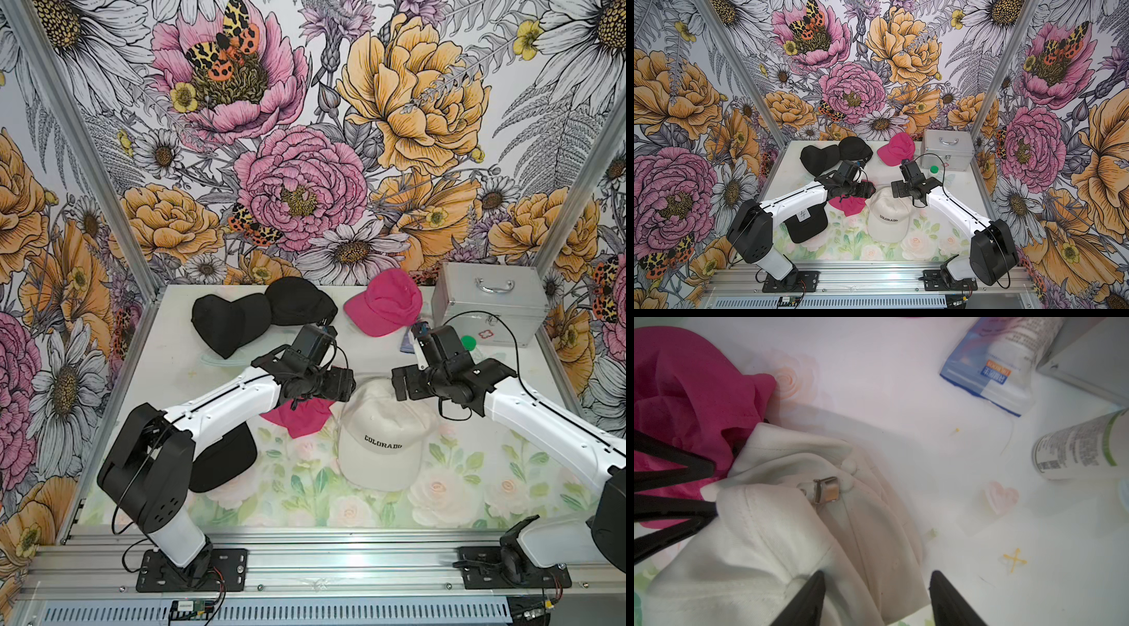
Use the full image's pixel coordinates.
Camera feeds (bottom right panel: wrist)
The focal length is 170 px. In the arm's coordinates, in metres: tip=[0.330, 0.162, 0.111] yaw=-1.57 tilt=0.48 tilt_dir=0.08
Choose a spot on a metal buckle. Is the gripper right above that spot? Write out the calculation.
Metal buckle: pixel (825, 489)
Where the gripper would land: (880, 552)
Error right in the picture ≈ -0.038 m
Error up in the picture ≈ 0.043 m
Picture right, in the arm's axes = (cos(yaw), sin(yaw)) = (cos(-1.57), sin(-1.57)) = (0.001, -1.000)
Picture up, in the arm's axes = (-sin(yaw), cos(yaw)) = (1.000, 0.001)
Move = error right · picture right + error up · picture up = -0.038 · (0.001, -1.000) + 0.043 · (1.000, 0.001) = (0.043, 0.038) m
Goal = tip + move = (0.330, 0.162) + (0.043, 0.038) = (0.373, 0.200) m
Distance to move = √(0.043² + 0.038²) = 0.057 m
Lined up (within 0.02 m)? 0.057 ≥ 0.02, so no
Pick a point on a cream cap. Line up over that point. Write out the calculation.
Cream cap: pixel (768, 531)
Where the gripper would land: (880, 552)
Error right in the picture ≈ -0.055 m
Error up in the picture ≈ 0.025 m
Picture right, in the arm's axes = (cos(yaw), sin(yaw)) = (cos(-1.57), sin(-1.57)) = (0.001, -1.000)
Picture up, in the arm's axes = (-sin(yaw), cos(yaw)) = (1.000, 0.001)
Move = error right · picture right + error up · picture up = -0.055 · (0.001, -1.000) + 0.025 · (1.000, 0.001) = (0.025, 0.055) m
Goal = tip + move = (0.330, 0.162) + (0.025, 0.055) = (0.355, 0.217) m
Distance to move = √(0.025² + 0.055²) = 0.060 m
Lined up already (within 0.02 m)? 0.060 ≥ 0.02, so no
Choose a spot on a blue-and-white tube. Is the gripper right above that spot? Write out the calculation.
Blue-and-white tube: pixel (1003, 370)
Where the gripper would land: (880, 552)
Error right in the picture ≈ 0.121 m
Error up in the picture ≈ 0.153 m
Picture right, in the arm's axes = (cos(yaw), sin(yaw)) = (cos(-1.57), sin(-1.57)) = (0.001, -1.000)
Picture up, in the arm's axes = (-sin(yaw), cos(yaw)) = (1.000, 0.001)
Move = error right · picture right + error up · picture up = 0.121 · (0.001, -1.000) + 0.153 · (1.000, 0.001) = (0.153, -0.121) m
Goal = tip + move = (0.330, 0.162) + (0.153, -0.121) = (0.483, 0.041) m
Distance to move = √(0.153² + (-0.121)²) = 0.195 m
Lined up (within 0.02 m)? 0.195 ≥ 0.02, so no
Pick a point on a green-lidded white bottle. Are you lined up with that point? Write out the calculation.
Green-lidded white bottle: pixel (1076, 451)
Where the gripper would land: (880, 552)
Error right in the picture ≈ 0.165 m
Error up in the picture ≈ 0.074 m
Picture right, in the arm's axes = (cos(yaw), sin(yaw)) = (cos(-1.57), sin(-1.57)) = (0.001, -1.000)
Picture up, in the arm's axes = (-sin(yaw), cos(yaw)) = (1.000, 0.001)
Move = error right · picture right + error up · picture up = 0.165 · (0.001, -1.000) + 0.074 · (1.000, 0.001) = (0.074, -0.165) m
Goal = tip + move = (0.330, 0.162) + (0.074, -0.165) = (0.404, -0.003) m
Distance to move = √(0.074² + (-0.165)²) = 0.181 m
Lined up (within 0.02 m)? 0.181 ≥ 0.02, so no
